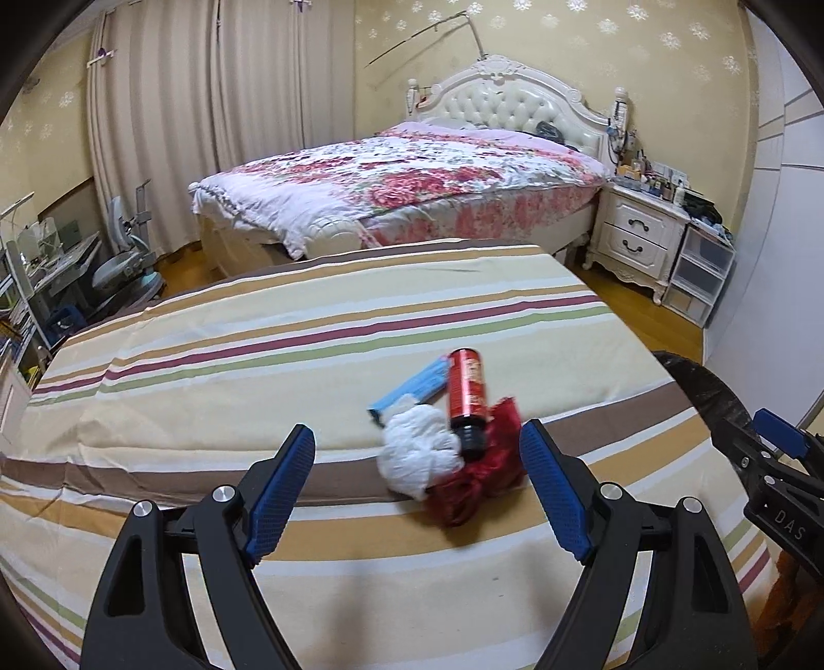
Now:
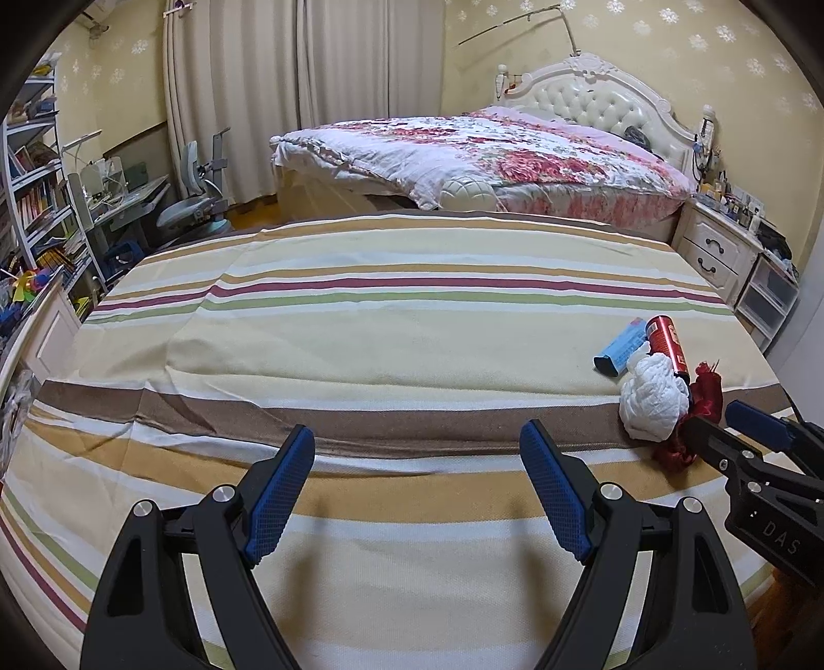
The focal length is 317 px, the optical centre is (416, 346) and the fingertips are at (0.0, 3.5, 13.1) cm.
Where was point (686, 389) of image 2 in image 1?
[457, 442]
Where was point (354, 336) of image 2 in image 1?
[185, 410]
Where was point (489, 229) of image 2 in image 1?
[319, 278]
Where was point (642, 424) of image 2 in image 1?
[393, 484]
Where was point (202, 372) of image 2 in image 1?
[99, 446]
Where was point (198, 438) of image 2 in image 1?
[96, 496]
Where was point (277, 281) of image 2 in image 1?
[147, 363]
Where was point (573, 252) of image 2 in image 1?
[401, 285]
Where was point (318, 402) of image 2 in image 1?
[159, 466]
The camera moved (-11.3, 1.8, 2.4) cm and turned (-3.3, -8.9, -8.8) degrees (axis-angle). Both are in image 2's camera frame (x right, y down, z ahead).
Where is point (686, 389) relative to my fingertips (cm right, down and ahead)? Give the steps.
Same point in image 1: (457, 442)
Lens distortion: too large to triangulate
Estimated depth: about 12.1 cm
Right of the camera: about 14.4 cm
Down from the camera: about 2.3 cm
Offset = (right, down, depth) - fingertips = (14.4, 2.3, 12.1) - (0.0, 3.5, 13.1) = (14.4, -1.2, -1.0) cm
Would closing now pinch that exact spot? no
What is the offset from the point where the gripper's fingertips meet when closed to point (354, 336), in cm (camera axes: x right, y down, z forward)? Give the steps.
Same point in image 1: (185, 410)
Lens distortion: too large to triangulate
Estimated depth: about 19.7 cm
Right of the camera = (x - centre x) * depth / focal length = (354 - 416) * 19.7 / 317 = -3.9 cm
Down from the camera = (y - centre y) * depth / focal length = (336 - 346) * 19.7 / 317 = -0.6 cm
Offset = (right, down, depth) - fingertips = (-3.9, -0.6, 19.7) - (0.0, 3.5, 13.1) = (-3.9, -4.1, 6.6) cm
Would closing now pinch that exact spot? no
